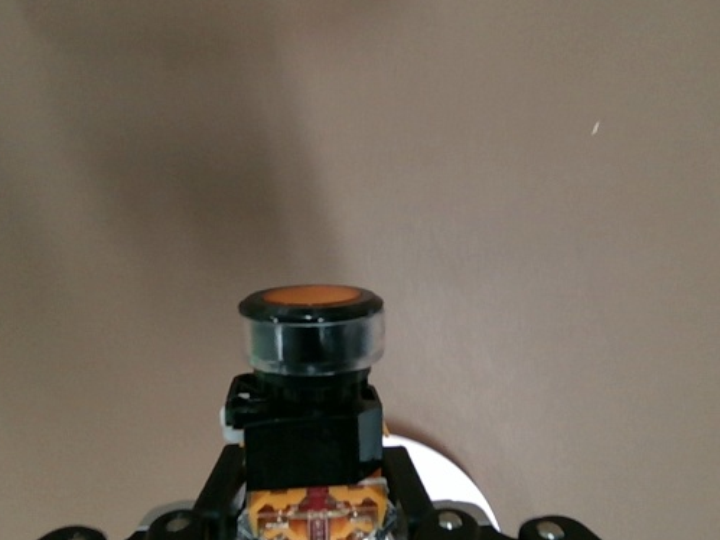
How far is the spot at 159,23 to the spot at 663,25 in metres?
Roughly 0.319 metres.

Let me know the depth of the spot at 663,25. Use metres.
Maybe 0.355 metres.

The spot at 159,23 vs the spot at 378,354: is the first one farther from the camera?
yes

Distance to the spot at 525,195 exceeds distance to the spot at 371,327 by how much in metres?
The spot at 525,195 is farther by 0.226 metres.

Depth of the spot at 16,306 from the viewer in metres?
0.353 metres, roughly.

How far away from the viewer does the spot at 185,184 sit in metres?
Depth: 0.352 metres.

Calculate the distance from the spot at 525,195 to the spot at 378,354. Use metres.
roughly 0.253 metres

